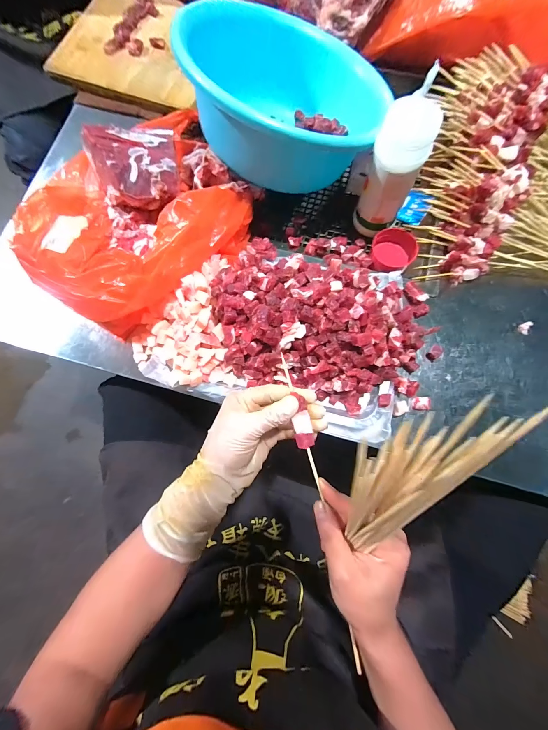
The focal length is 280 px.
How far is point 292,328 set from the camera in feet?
1.07

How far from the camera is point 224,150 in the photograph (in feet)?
1.27

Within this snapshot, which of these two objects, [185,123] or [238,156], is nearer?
[238,156]

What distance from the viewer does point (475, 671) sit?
1.14 meters

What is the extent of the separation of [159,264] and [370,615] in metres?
0.40

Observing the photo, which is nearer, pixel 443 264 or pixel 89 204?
pixel 443 264

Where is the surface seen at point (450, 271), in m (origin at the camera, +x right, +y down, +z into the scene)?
(0.253, -0.134, 0.406)

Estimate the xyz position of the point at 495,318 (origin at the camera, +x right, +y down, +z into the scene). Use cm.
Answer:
(31.3, -6.6, 40.2)

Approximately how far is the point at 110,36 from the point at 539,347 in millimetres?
866

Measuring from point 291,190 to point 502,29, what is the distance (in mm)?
402

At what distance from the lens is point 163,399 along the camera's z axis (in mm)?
526

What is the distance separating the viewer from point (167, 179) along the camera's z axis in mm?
369

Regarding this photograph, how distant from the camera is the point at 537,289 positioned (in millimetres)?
410

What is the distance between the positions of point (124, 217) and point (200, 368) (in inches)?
10.44

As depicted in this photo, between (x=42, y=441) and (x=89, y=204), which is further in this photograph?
(x=42, y=441)

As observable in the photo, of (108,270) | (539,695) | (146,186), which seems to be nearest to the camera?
(108,270)

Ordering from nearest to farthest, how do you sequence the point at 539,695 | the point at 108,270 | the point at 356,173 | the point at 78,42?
the point at 108,270 < the point at 356,173 < the point at 78,42 < the point at 539,695

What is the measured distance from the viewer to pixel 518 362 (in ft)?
1.25

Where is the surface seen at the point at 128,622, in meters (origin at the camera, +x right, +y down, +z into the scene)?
(-0.126, 0.224, 0.246)

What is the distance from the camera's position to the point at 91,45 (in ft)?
1.62

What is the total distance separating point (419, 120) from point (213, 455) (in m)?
0.41

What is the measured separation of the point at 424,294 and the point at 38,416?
1.27 meters

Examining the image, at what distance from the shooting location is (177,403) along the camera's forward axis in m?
0.53
